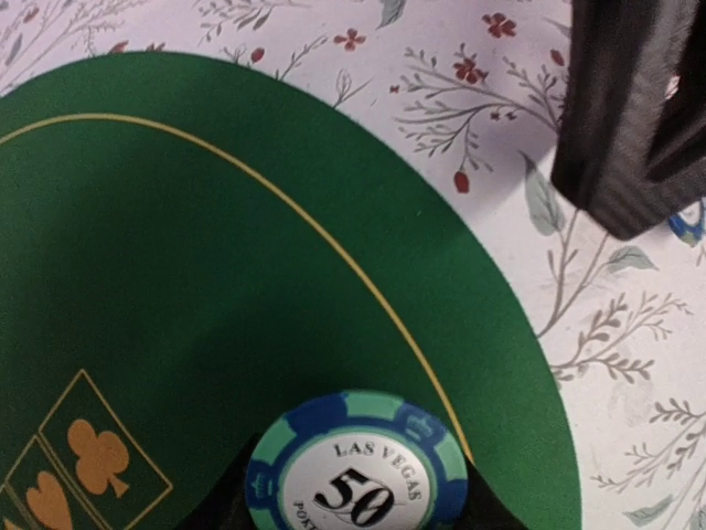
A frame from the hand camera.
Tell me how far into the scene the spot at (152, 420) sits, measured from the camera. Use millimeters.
108 mm
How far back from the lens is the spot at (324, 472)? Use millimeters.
54 mm
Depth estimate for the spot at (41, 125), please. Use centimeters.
13.6 cm
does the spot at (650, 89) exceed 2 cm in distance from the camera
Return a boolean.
true
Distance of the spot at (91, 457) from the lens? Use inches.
4.1 in
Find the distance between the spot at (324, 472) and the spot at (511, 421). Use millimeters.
76 mm
